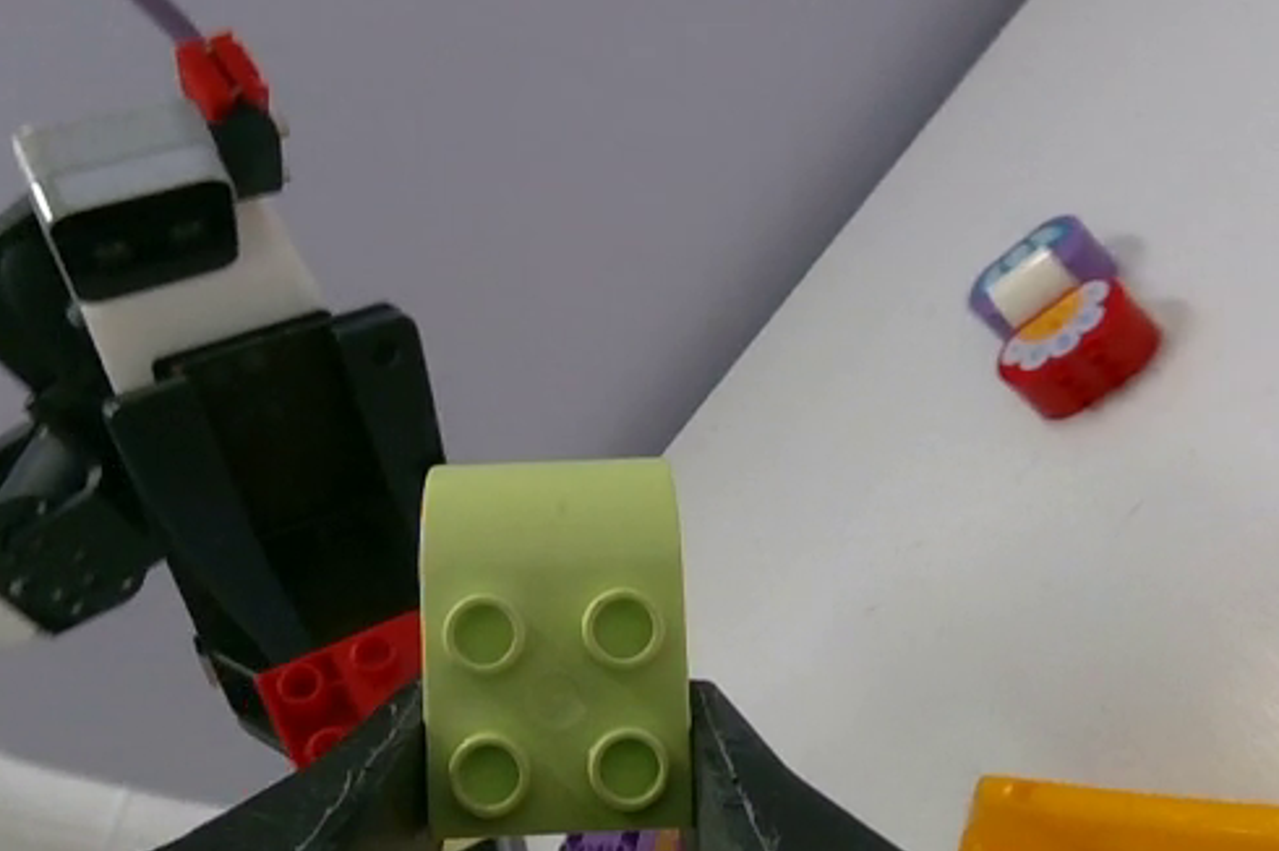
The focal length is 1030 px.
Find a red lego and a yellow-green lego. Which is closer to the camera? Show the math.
Red lego: at (335, 685), depth ~ 17.2 cm
Yellow-green lego: at (549, 559), depth ~ 12.3 cm
Compare the depths: 12.3 < 17.2
Closer to the camera: yellow-green lego
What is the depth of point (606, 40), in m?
0.682
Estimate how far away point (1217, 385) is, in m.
0.416
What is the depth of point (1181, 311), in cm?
44.9
